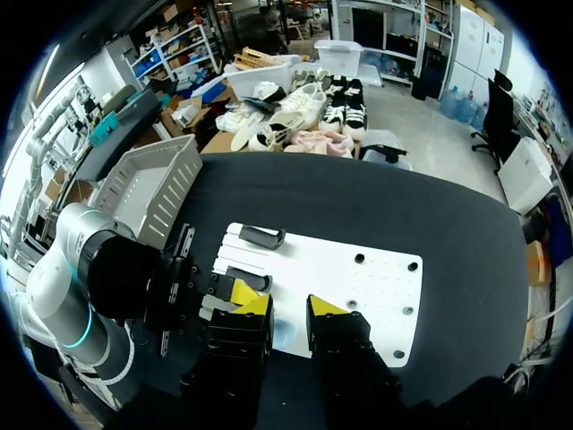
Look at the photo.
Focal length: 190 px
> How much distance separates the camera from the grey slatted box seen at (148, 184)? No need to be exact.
about 40cm
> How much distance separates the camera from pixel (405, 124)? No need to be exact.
about 149cm
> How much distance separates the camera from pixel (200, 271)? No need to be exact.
about 14cm
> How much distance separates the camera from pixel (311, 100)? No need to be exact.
about 72cm
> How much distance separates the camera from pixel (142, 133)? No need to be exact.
about 86cm
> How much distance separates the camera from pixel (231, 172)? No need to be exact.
about 36cm
